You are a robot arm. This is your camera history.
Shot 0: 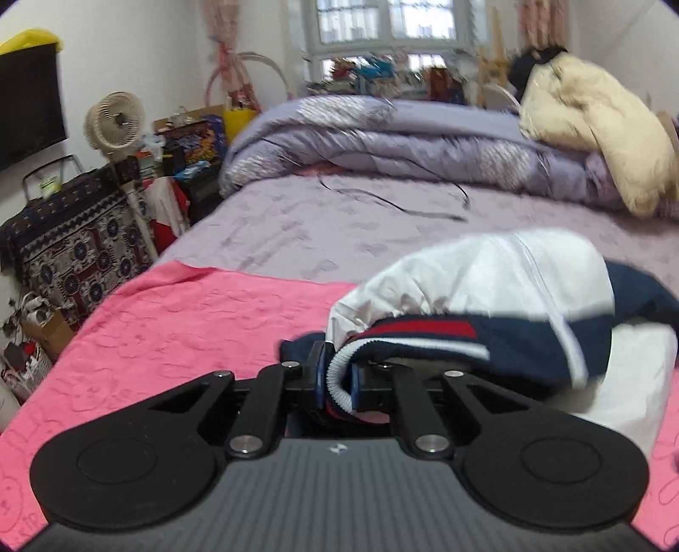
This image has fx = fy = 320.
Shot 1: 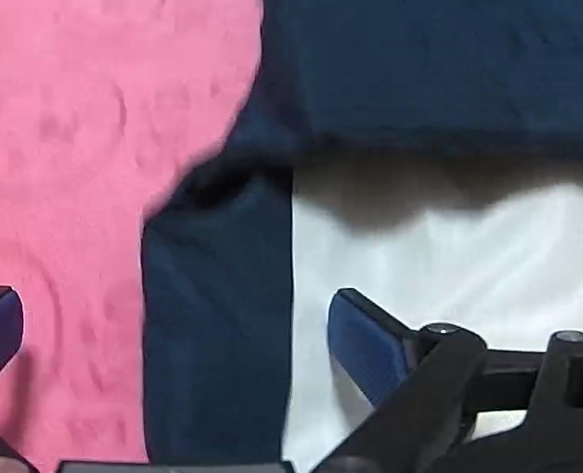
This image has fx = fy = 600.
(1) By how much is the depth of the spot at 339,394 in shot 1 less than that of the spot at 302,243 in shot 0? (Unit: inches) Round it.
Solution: 16 inches
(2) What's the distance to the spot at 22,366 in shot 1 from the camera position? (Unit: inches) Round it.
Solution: 6 inches
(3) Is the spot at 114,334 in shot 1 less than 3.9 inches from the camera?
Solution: Nope
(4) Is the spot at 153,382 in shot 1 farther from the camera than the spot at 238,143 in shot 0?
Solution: Nope
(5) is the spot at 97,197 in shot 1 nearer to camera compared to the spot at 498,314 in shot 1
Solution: Nope
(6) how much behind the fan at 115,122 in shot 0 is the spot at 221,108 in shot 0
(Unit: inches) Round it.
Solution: 33 inches
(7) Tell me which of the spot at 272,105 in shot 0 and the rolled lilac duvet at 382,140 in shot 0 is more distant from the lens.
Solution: The spot at 272,105 in shot 0
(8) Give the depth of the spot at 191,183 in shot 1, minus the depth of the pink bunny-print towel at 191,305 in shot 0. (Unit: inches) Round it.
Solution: -9 inches
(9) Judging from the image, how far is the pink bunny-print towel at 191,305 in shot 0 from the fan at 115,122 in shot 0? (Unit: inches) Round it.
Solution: 43 inches
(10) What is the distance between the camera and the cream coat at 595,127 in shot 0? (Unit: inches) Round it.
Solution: 22 inches
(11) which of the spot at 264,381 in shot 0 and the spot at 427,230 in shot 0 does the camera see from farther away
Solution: The spot at 427,230 in shot 0
